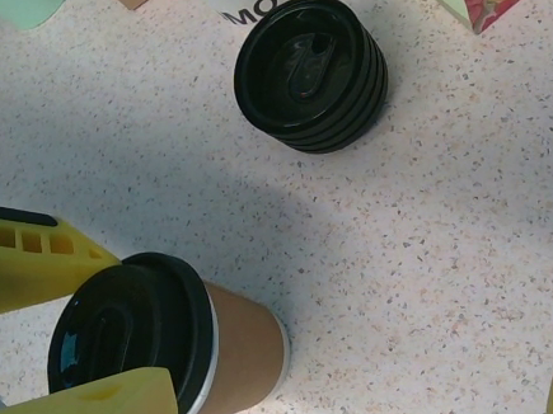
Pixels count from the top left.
Would the top lid located at (301, 61) have to shift right in the image to move horizontally toward the black lid located at (140, 313)?
1: yes
2: no
2
To drag a cursor across this photo from the black lid located at (140, 313) to the top lid located at (301, 61), which way would you move the mouse, right or left?
1: right
2: left
1
